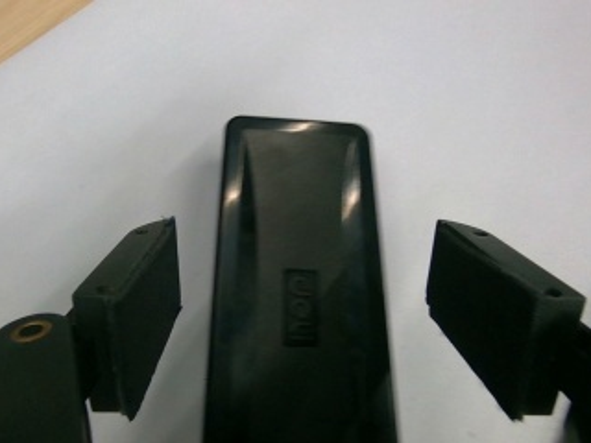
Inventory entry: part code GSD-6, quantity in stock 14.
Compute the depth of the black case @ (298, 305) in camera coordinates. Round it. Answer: Its depth is about 5 in.
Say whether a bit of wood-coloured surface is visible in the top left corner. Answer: Yes, a bit of wood-coloured surface is visible in the top left corner.
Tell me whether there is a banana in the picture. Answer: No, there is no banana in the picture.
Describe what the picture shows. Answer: A glossy black rectangular object with a small raised logo lies on a white surface between two black gripper fingers.
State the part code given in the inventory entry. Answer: The part code is GSD-6.
